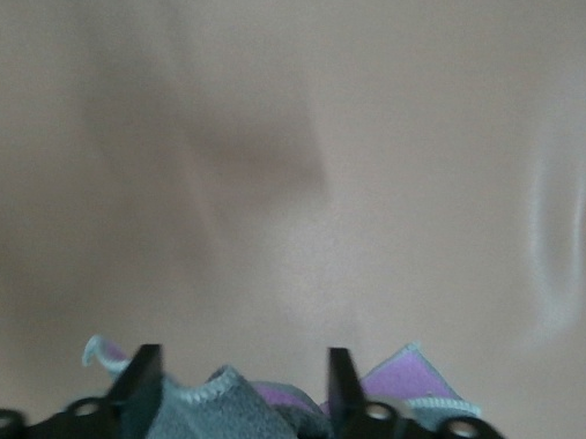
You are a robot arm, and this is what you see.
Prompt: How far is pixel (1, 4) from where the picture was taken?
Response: About 33.8 centimetres

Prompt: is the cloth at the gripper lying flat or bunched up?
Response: It's bunched up.

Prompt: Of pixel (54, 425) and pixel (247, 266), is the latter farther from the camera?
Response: Yep

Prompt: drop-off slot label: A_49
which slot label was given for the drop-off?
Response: The drop-off slot label is A_49.

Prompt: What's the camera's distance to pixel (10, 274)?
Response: About 41.0 centimetres

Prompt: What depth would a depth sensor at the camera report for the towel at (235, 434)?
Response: About 14.9 centimetres

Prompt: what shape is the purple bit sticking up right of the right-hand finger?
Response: It's roughly a triangle, with the point facing up.

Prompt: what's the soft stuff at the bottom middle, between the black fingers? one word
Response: Cloth

